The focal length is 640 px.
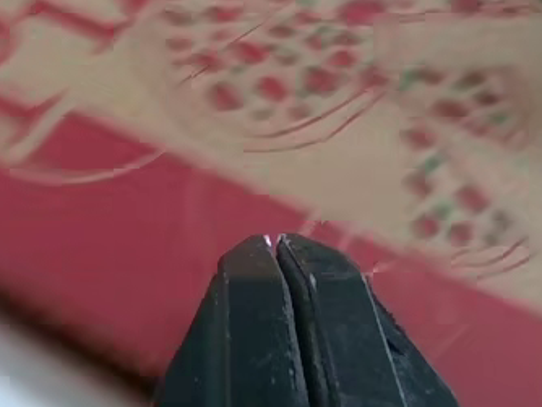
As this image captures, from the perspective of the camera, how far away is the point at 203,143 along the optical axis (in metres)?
0.16

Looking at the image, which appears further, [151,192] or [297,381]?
[151,192]

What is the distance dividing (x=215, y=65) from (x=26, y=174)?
61 mm

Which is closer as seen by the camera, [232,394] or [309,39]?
[232,394]

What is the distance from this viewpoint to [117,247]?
13.7 cm

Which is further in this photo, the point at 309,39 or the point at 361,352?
the point at 309,39

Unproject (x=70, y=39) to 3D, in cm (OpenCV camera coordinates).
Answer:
(-5.5, -4.5, 17.1)

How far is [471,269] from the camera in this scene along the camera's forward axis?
14.7cm

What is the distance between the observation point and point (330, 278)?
7.6 cm

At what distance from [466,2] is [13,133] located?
0.14 m

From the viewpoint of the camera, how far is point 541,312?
145mm

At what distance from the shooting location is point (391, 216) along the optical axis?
153mm

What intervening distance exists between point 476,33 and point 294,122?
2.83 inches

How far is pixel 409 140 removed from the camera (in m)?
0.17

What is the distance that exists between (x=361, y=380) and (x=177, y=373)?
0.02 meters

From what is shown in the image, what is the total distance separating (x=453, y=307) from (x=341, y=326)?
7.8cm

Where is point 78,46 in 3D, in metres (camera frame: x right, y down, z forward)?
(-0.052, -0.043, 0.171)

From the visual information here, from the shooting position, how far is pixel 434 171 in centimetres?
16.4

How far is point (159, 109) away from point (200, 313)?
0.313 feet

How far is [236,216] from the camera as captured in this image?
0.15m

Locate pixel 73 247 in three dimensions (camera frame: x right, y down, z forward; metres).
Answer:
(-0.042, 0.009, 0.134)
